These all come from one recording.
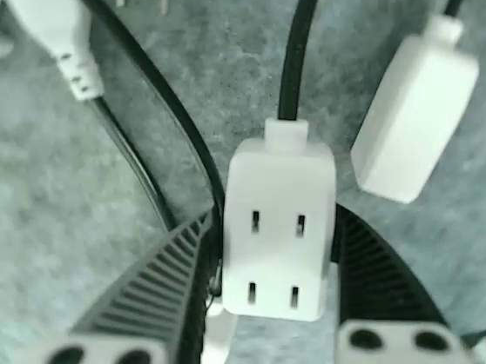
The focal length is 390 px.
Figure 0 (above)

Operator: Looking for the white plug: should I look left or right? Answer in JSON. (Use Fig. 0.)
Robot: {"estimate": "right"}
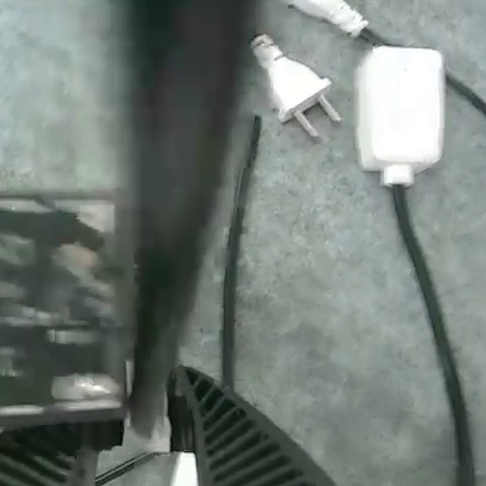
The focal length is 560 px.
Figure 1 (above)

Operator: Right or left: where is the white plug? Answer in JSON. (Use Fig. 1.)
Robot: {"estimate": "right"}
